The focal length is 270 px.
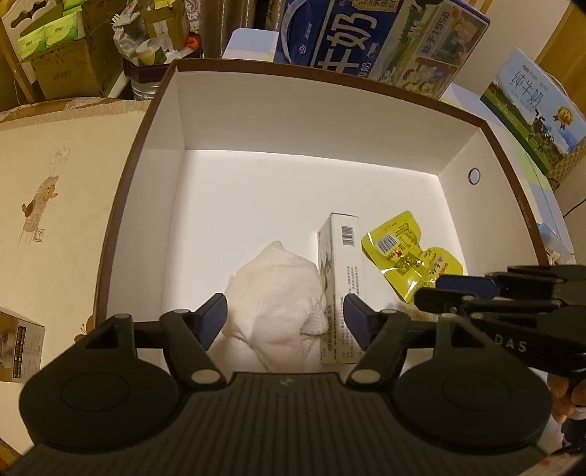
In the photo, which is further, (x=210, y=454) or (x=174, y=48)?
(x=174, y=48)

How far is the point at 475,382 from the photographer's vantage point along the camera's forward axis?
4.8cm

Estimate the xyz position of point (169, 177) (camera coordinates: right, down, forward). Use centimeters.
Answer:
(-10.4, -4.8, 22.3)

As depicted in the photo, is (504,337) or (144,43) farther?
(144,43)

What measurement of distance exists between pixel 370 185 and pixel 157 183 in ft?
0.76

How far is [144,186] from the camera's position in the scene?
0.16m

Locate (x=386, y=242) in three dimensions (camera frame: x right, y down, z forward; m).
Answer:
(0.103, 0.011, 0.267)

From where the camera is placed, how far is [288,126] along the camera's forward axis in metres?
0.26

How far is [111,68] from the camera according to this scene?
717 millimetres

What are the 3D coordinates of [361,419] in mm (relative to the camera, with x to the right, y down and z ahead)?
(16, 39, 46)

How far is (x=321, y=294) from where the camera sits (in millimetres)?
190

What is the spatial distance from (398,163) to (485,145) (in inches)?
4.65

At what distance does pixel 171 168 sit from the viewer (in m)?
0.23

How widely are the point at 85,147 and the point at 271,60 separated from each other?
57.7cm

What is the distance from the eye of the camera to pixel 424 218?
1.000 feet

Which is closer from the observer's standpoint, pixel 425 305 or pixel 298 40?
pixel 425 305

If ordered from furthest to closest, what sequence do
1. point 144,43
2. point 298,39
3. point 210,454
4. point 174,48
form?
point 174,48 > point 144,43 > point 298,39 > point 210,454

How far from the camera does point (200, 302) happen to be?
8.66 inches

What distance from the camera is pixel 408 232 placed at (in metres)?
0.28

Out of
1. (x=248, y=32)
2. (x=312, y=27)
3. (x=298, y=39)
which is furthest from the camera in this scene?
(x=248, y=32)

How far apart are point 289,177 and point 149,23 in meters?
0.83

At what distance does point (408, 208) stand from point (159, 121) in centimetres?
27.9

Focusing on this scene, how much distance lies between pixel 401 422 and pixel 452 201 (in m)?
0.34
